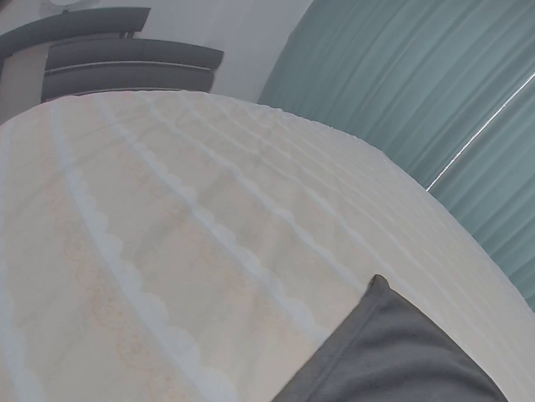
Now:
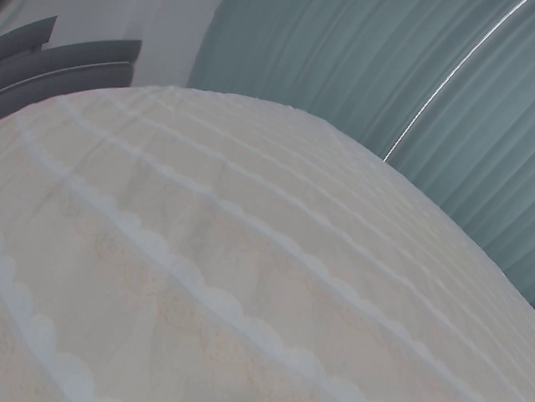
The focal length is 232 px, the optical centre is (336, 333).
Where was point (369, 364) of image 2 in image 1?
[418, 282]
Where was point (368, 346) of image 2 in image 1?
[417, 276]
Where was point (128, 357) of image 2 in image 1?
[327, 237]
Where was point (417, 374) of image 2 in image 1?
[442, 299]
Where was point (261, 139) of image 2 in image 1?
[348, 163]
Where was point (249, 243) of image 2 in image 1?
[362, 218]
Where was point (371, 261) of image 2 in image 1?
[418, 246]
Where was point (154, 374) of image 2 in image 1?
[338, 246]
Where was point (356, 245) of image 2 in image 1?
[410, 236]
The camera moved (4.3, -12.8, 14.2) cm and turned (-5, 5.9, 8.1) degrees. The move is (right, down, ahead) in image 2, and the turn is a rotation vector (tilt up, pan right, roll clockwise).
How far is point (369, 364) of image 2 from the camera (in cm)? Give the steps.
Match in image 1: (418, 282)
Lens distortion: small
Without the rotation = (418, 282) rotated by (5, -5.9, -8.1) degrees = (384, 253)
Parallax in y = 253 - 364 = -111 px
Pixels from centre = 253 - 333 = -80 px
Depth = (focal length · move down - pixels from centre · move ahead) / parallax = (232 · (-12.8) - (-80) · 14.2) / (-111) = (-2969.6 - (-1136)) / (-111) = -1833.6 / (-111) = 16.5 cm
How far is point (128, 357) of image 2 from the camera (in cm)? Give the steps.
Match in image 1: (327, 237)
Lens distortion: too large to triangulate
Estimated depth ≈ 8.1 cm
